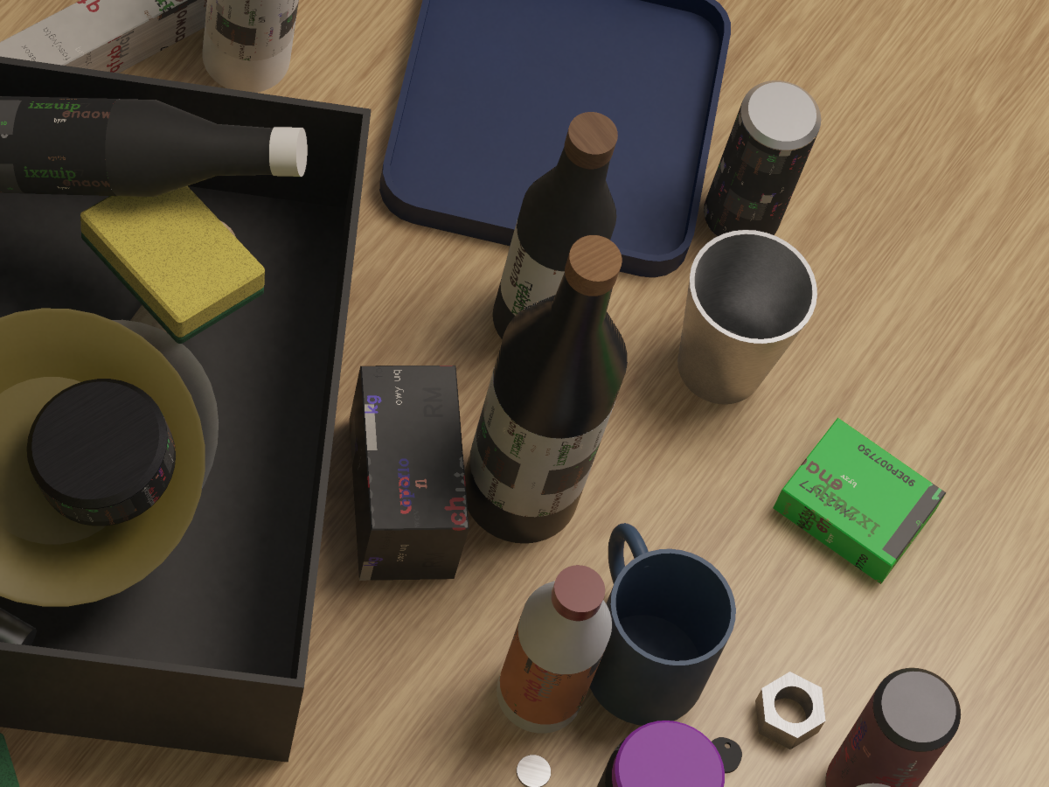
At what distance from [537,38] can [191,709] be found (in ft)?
1.912

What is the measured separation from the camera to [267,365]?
2090 mm

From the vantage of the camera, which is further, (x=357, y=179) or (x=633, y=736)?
(x=357, y=179)

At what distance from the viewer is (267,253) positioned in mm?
2129

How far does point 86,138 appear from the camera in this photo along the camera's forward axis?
6.467ft

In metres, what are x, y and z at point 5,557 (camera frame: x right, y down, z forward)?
(-0.311, 0.098, 1.935)

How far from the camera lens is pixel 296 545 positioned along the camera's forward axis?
2034 mm

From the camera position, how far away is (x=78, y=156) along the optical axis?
1.973 m

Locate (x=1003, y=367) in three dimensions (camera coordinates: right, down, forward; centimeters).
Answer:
(32.2, -1.7, 217.2)

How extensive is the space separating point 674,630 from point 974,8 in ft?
1.806

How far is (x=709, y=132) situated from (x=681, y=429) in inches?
8.66

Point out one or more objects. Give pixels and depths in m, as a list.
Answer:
- tray (524, 99): 2.213 m

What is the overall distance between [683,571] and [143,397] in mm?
347

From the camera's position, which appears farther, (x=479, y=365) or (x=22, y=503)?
(x=479, y=365)

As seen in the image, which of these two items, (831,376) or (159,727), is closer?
(159,727)

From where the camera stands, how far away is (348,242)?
2.006m

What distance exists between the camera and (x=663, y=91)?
7.325 ft

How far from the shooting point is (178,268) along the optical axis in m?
1.985
